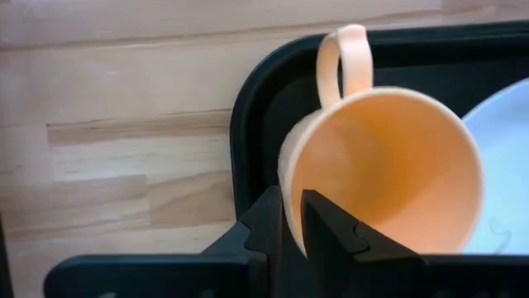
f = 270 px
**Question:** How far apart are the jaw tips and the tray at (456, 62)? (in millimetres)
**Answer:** Looks like 193 millimetres.

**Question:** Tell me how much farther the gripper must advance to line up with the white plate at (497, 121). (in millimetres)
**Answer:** Roughly 104 millimetres.

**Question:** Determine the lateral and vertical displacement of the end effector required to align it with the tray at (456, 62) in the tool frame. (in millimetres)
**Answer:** You'd move 139 millimetres right and 51 millimetres up.

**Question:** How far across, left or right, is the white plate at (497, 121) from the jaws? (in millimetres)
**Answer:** About 167 millimetres right, I think.

